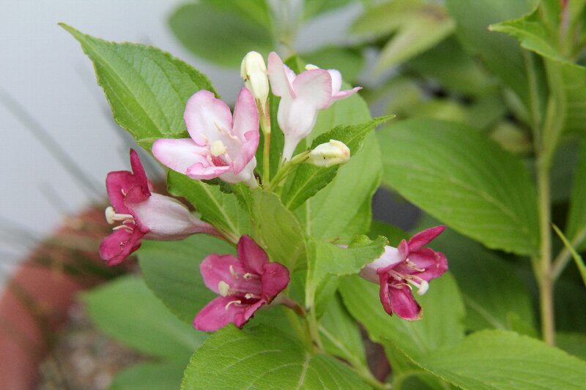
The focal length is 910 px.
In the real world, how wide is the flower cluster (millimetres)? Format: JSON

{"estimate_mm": 91}

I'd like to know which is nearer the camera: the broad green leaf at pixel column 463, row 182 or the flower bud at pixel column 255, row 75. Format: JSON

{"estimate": "flower bud"}

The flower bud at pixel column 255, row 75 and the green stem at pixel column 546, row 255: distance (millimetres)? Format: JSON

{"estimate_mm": 159}

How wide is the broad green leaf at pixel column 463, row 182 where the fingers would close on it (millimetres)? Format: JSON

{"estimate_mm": 36}

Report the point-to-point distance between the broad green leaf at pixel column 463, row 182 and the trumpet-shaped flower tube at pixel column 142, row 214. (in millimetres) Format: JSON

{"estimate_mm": 141}

